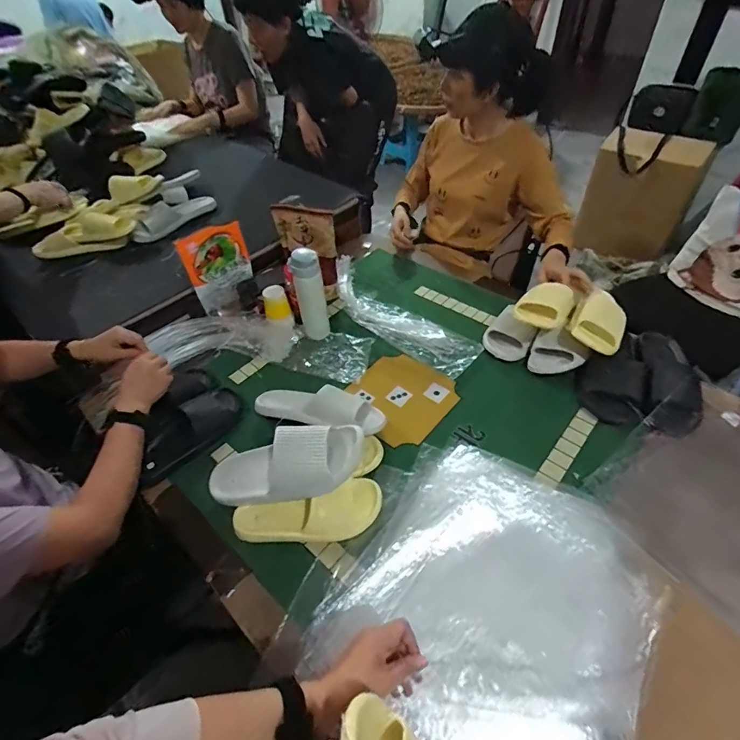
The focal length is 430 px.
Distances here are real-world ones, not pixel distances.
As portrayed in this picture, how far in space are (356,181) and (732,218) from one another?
1303 mm

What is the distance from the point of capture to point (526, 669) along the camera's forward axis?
0.55 metres

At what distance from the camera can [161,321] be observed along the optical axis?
1065 millimetres

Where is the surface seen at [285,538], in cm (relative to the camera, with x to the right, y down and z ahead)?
(-13.8, 27.4, 69.4)

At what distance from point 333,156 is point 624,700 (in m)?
1.79

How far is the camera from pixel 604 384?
826mm

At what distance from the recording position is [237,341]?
100.4 cm

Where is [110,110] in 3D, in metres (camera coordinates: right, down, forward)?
(-0.868, -0.868, 1.425)

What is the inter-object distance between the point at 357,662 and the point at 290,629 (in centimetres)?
20.2

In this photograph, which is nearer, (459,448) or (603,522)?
(603,522)

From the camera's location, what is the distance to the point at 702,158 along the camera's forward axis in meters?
1.71

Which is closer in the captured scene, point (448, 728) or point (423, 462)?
point (448, 728)

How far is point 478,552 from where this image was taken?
63.8 cm

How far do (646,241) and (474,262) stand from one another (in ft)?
3.76

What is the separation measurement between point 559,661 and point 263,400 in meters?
0.64

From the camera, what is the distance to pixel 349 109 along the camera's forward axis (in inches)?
62.58

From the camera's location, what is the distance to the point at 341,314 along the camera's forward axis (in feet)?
3.53

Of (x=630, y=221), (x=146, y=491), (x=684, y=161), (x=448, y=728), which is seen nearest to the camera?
(x=448, y=728)

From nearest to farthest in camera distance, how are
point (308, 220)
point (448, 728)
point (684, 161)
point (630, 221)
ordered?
point (448, 728), point (308, 220), point (684, 161), point (630, 221)

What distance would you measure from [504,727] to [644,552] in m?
0.31

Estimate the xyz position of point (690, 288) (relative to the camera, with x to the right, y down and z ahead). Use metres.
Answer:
(1.005, -0.256, 1.339)

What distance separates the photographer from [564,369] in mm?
867

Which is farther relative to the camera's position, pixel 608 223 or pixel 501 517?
pixel 608 223
